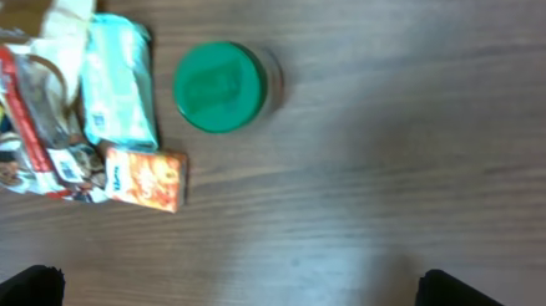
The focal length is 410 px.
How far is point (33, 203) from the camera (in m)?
0.47
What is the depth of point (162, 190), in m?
0.38
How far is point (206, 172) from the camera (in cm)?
39.3
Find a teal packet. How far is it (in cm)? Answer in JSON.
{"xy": [115, 74], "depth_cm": 37.3}
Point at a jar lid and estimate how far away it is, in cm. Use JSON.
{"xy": [221, 86], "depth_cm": 28.5}
